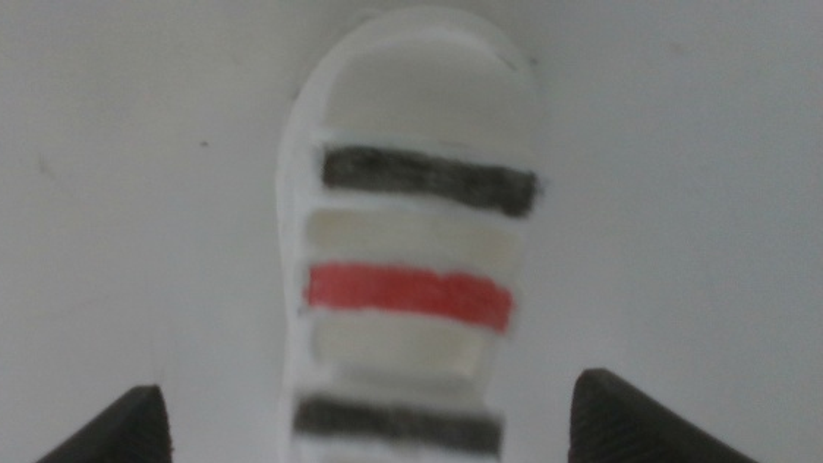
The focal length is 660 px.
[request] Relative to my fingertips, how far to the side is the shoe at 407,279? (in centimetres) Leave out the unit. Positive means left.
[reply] -0.5
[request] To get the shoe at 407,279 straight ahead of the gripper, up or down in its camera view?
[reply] up
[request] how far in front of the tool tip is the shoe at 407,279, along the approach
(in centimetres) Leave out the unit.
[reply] 1.3
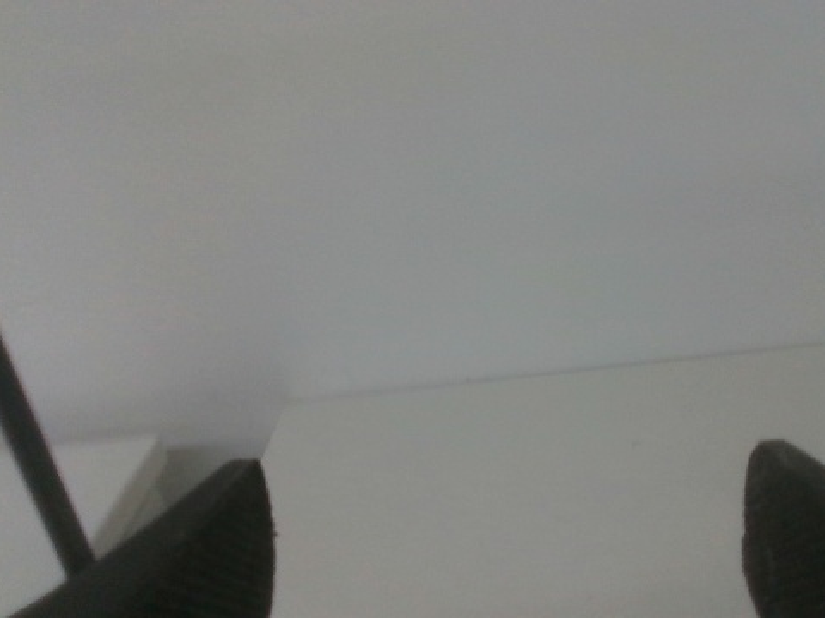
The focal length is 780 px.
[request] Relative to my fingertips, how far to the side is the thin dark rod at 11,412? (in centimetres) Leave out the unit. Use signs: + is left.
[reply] 26.2
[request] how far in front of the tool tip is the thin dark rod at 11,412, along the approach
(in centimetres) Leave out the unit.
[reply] 27.5
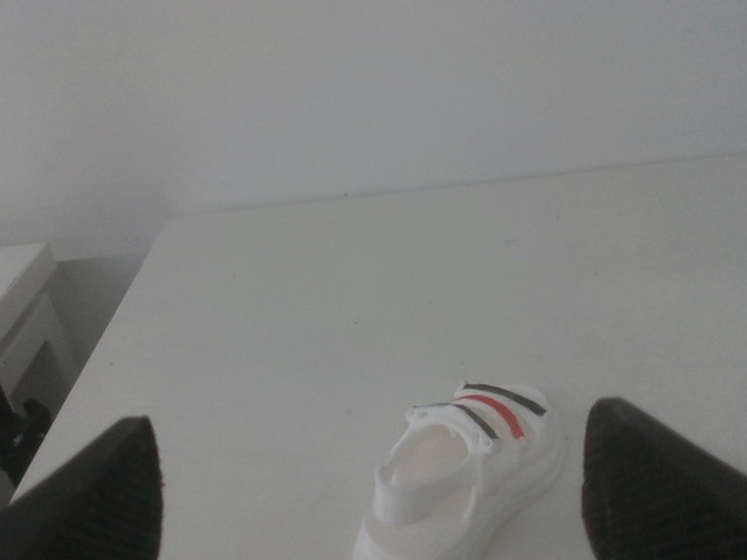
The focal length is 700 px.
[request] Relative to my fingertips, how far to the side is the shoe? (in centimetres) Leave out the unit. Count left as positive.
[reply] -4.1
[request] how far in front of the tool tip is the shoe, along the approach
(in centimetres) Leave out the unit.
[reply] 14.2
